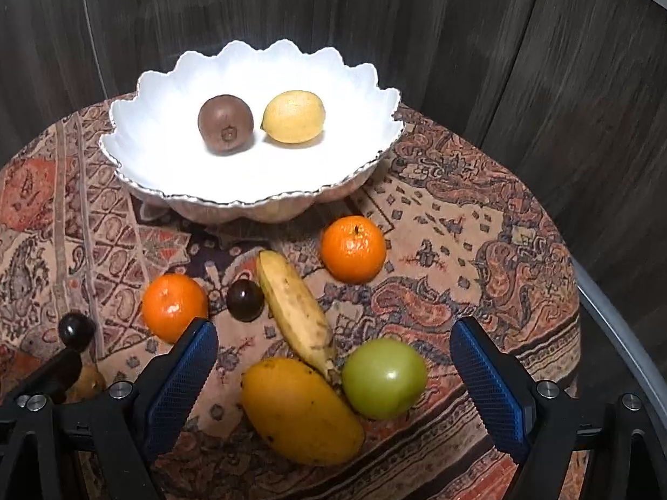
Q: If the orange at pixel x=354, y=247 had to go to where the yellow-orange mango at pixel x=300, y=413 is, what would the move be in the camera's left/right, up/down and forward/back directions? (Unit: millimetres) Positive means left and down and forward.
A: [+31, +82, -74]
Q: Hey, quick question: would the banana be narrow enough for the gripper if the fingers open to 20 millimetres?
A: No.
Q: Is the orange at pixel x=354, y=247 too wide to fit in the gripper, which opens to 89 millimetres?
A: No.
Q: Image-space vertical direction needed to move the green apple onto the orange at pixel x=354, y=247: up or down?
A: up
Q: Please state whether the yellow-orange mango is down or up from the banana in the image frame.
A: down
